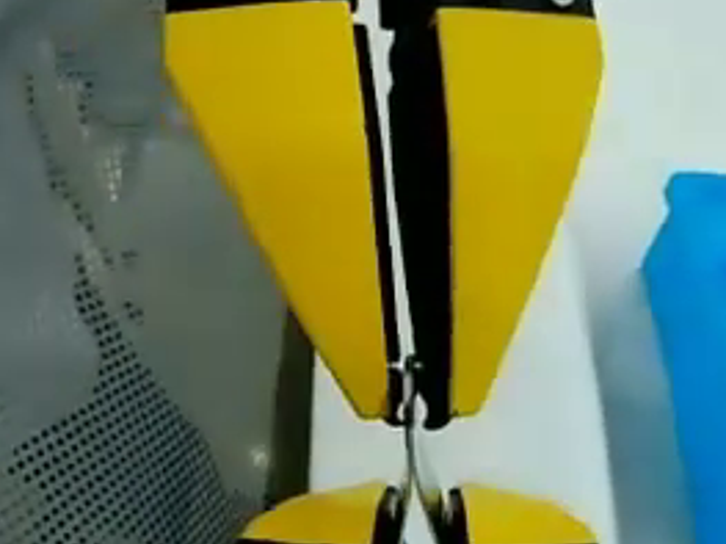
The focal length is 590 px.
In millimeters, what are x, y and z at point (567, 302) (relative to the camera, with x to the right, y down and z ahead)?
(87, 14, 239)

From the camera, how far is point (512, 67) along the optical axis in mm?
58

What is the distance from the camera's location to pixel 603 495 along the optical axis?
0.19 m

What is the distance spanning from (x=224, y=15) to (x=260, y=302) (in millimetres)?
189

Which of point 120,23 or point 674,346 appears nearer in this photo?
point 120,23

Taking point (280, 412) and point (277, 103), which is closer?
point (277, 103)

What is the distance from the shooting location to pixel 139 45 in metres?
0.20

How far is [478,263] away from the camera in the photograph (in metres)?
0.06

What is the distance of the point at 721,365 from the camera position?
172 mm

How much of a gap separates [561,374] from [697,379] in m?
0.05

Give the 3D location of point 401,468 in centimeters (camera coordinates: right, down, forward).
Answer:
(1.3, 7.0, 19.9)

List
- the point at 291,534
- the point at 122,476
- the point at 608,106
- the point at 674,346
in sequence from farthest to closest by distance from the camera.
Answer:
the point at 608,106, the point at 674,346, the point at 122,476, the point at 291,534

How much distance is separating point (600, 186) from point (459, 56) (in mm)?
246

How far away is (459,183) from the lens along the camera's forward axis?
60mm

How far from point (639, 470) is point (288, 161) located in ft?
0.65

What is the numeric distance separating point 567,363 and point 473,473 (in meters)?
0.06

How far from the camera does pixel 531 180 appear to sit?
0.199 feet

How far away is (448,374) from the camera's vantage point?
0.07 metres

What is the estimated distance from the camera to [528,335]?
23.0cm

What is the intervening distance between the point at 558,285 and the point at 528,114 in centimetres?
19.7

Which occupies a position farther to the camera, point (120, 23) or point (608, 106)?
point (608, 106)

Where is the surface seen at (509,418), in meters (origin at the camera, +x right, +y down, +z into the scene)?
(0.054, 0.056, 0.210)

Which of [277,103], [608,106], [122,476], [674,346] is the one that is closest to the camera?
[277,103]
